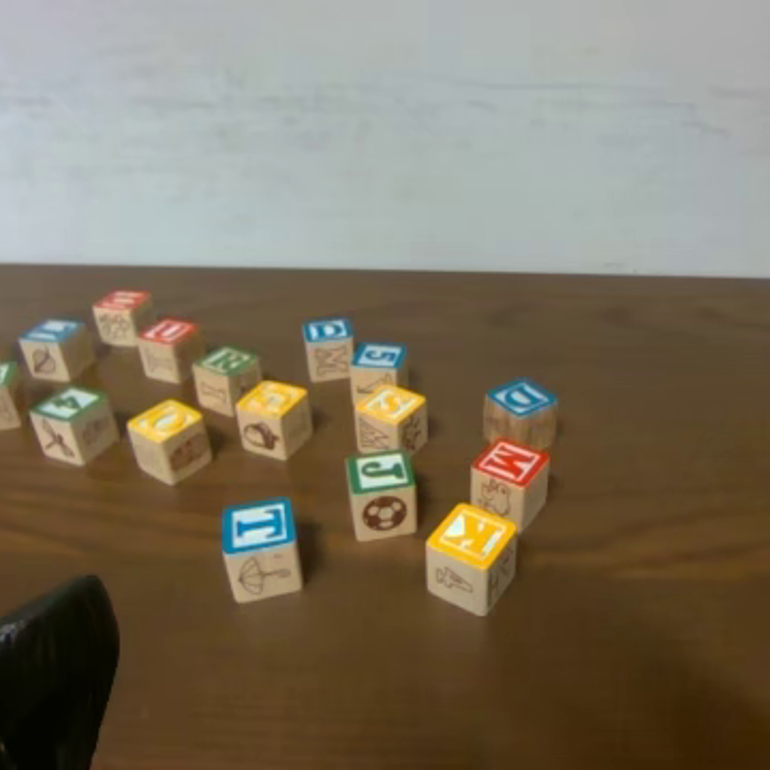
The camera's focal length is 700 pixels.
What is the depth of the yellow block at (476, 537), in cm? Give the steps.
Real size ≈ 2.9 cm
Opposite edges: (443, 522), (504, 549)
Size in the image = √((504 − 443)² + (549 − 522)²) = 67 px
Distance from the camera = focal length × real size / size in the image = 700 × 2.9 / 67 = 30.3 cm
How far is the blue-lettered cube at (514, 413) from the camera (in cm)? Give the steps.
Real size ≈ 4.0 cm
Opposite edges: (484, 413), (557, 413)
Size in the image = 557 − 484 = 73 px
Distance from the camera = focal length × real size / size in the image = 700 × 4.0 / 73 = 38.4 cm
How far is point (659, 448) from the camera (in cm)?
39.9
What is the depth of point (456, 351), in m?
0.493
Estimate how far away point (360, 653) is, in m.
0.282
